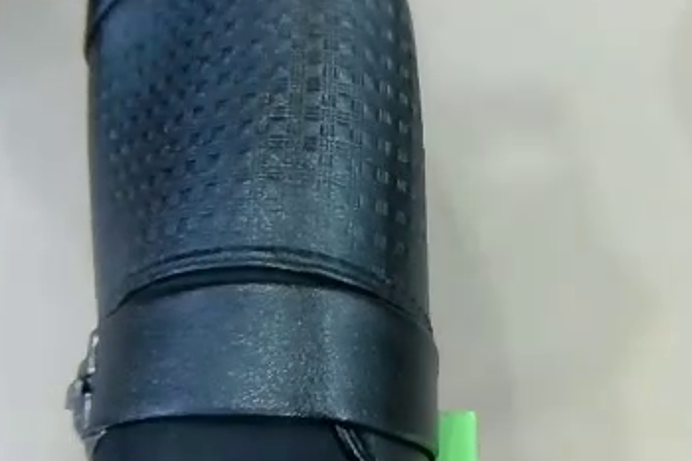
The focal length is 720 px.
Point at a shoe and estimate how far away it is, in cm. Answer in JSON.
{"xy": [261, 404], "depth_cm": 10.5}
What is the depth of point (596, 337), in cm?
28.9
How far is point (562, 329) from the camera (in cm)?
28.8
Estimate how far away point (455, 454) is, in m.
0.134
